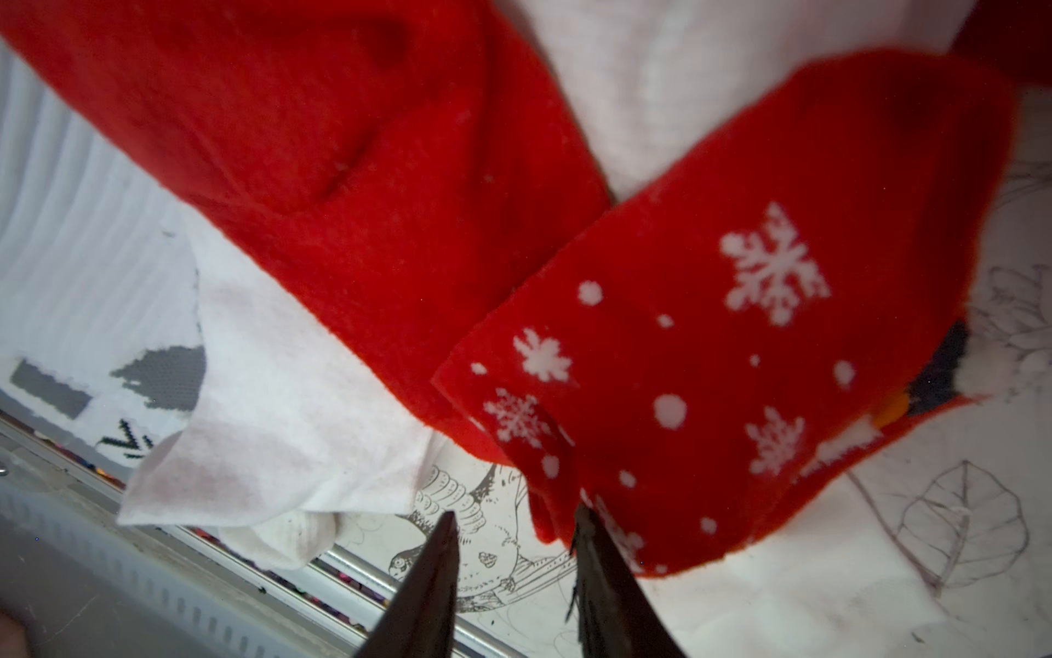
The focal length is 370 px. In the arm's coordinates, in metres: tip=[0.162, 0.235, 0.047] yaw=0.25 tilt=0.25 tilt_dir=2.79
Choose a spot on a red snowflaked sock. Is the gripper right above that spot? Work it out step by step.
Red snowflaked sock: at (681, 375)
Going straight down, the gripper lands at: (527, 497)
Error right in the image: about 0.033 m
Error up in the image: about 0.045 m
Image right, in the arm's axes = (cos(yaw), sin(yaw)) = (cos(0.25), sin(0.25)) = (0.969, 0.247)
Image up, in the arm's axes = (-sin(yaw), cos(yaw)) = (-0.247, 0.969)
Move = error right * image right + error up * image up = 0.033 * (0.969, 0.247) + 0.045 * (-0.247, 0.969) = (0.021, 0.052) m
Target = tip + move = (0.162, 0.235) + (0.021, 0.052) = (0.183, 0.287) m
Length of the move = sqrt(0.021^2 + 0.052^2) = 0.056 m
Lined up (within 0.02 m)? 0.056 >= 0.02, so no
